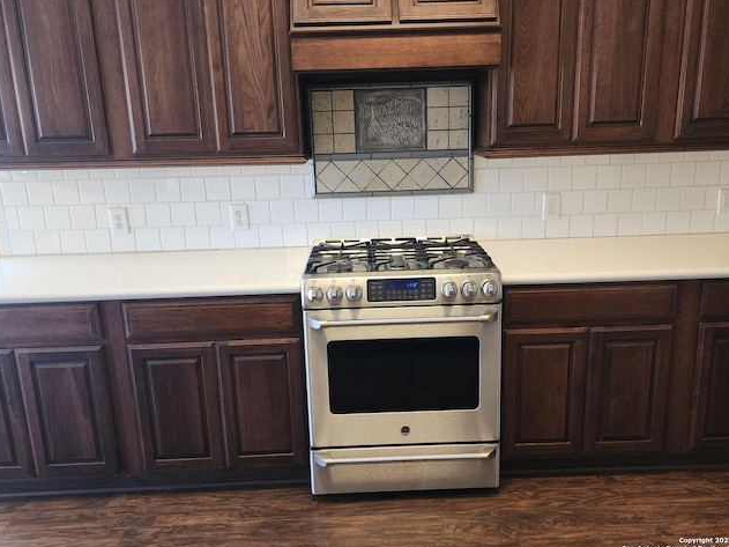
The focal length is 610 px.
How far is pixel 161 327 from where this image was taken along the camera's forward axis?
2.21 metres

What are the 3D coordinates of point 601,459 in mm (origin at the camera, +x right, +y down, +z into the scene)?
(958, 752, 2446)

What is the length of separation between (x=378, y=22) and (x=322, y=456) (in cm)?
160

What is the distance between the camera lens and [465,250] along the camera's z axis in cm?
248

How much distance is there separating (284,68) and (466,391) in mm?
1393

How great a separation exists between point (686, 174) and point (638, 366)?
3.29 ft

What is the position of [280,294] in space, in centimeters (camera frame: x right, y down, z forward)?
(-31, 8, 221)

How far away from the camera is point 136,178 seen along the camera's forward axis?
268cm

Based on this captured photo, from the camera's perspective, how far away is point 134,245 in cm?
274

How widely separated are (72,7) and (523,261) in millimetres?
1951

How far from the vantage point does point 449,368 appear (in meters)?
2.23

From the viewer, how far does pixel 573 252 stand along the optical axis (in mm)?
2509

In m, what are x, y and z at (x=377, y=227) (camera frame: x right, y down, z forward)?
(0.06, -0.21, 2.78)

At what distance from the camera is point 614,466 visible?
2466mm

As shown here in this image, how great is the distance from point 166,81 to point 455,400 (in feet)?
5.35

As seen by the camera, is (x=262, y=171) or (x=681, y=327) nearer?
(x=681, y=327)

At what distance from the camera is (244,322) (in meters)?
2.22

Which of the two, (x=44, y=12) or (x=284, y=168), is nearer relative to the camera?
(x=44, y=12)

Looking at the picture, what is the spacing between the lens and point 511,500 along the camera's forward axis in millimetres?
2318

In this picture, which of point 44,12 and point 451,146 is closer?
point 44,12

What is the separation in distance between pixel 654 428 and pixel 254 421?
1555 millimetres
